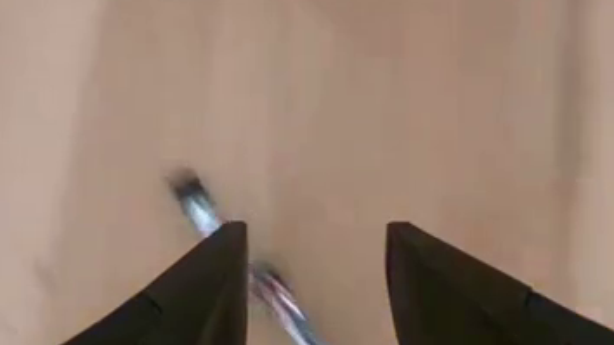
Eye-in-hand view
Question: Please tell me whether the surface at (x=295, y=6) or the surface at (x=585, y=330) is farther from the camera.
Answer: The surface at (x=295, y=6) is deeper.

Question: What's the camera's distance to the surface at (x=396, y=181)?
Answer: About 20.8 cm from the camera.

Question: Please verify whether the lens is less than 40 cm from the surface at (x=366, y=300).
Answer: Yep.

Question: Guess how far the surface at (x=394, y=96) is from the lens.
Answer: Depth: 21.3 cm.

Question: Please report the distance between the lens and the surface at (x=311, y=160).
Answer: Approximately 20.4 cm.

